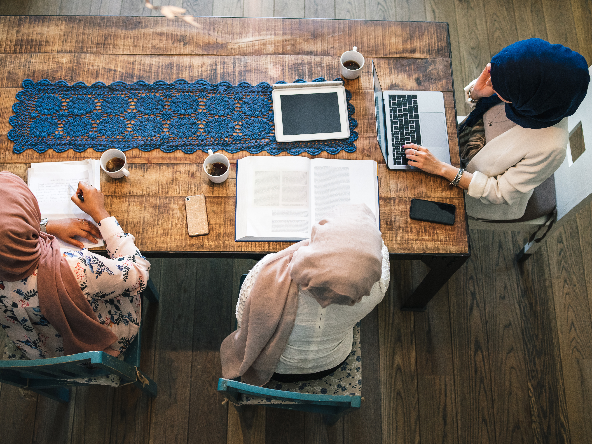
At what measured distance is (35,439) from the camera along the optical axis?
1832 mm

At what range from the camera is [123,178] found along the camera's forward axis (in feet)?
4.87

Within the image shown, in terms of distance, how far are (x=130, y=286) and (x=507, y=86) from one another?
1291mm

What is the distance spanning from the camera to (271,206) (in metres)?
1.46

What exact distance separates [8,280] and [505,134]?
1.55 m

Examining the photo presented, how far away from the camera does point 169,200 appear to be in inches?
57.5

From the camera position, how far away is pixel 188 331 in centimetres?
200

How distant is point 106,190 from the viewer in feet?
4.81

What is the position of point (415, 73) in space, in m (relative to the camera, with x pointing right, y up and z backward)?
(0.44, 0.55, -1.62)

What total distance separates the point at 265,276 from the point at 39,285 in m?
0.62

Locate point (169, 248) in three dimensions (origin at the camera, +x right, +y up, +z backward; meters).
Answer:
(-0.41, -0.08, -1.42)

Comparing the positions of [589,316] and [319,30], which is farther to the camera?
[589,316]

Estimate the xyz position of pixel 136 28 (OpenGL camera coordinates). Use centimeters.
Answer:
(-60, 73, -166)

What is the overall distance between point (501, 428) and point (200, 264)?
1.51 meters

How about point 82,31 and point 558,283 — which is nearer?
point 82,31

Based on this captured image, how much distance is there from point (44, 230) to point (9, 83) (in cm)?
60

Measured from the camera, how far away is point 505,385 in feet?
6.39

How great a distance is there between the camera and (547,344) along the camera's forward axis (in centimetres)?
201

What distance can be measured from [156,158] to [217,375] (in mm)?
990

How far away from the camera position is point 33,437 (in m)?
1.83

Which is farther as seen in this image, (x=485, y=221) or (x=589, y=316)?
(x=589, y=316)

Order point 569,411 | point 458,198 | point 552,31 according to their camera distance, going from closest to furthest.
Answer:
point 458,198 → point 569,411 → point 552,31

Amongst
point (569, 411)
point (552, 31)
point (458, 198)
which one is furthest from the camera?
point (552, 31)
